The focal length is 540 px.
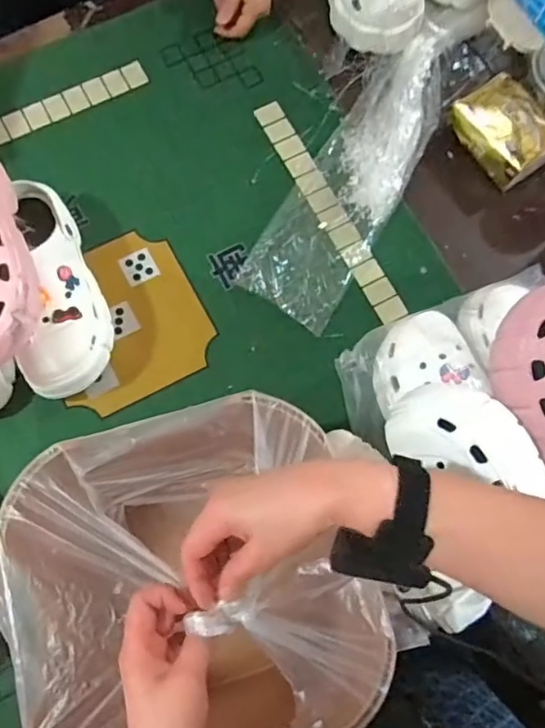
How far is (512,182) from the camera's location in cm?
81.8

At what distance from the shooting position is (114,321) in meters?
0.725

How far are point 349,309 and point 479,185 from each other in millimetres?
279

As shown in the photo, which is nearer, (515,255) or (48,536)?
(48,536)

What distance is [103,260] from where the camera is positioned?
741 mm

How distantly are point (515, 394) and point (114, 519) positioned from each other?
398mm

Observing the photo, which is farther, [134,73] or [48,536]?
[134,73]

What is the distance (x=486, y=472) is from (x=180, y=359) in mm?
400

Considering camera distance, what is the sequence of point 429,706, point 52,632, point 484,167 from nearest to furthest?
1. point 52,632
2. point 429,706
3. point 484,167

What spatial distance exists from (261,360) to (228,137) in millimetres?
346

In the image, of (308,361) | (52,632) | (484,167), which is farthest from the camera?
(484,167)

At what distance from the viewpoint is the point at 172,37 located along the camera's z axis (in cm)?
85.4

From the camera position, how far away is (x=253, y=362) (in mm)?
736

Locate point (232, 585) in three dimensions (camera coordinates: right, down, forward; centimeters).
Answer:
(-2.9, 16.2, 38.6)

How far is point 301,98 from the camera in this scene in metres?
0.838

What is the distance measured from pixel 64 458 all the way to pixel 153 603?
0.149m

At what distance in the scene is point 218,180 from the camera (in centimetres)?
80.2

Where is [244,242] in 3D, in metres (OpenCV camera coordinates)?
(-0.041, -0.168, 0.773)

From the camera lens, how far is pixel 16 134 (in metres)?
0.796

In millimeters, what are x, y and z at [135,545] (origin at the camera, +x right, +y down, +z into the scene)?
(-115, 153, 442)

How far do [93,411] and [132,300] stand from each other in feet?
0.522

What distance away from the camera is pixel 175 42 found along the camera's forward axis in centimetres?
85.3
